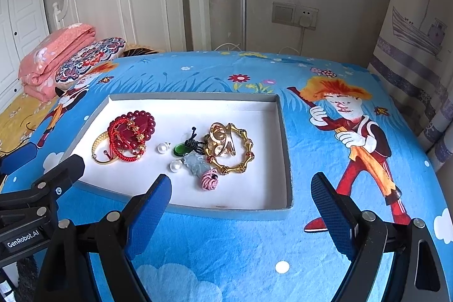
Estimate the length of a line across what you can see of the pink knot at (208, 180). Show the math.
Actual span ≈ 2.0 cm
Opposite edges: (207, 171), (211, 190)
Span in pixels = √((211 - 207)² + (190 - 171)²) = 19 px
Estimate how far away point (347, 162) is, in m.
0.23
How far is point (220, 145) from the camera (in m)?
0.23
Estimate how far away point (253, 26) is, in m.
0.73
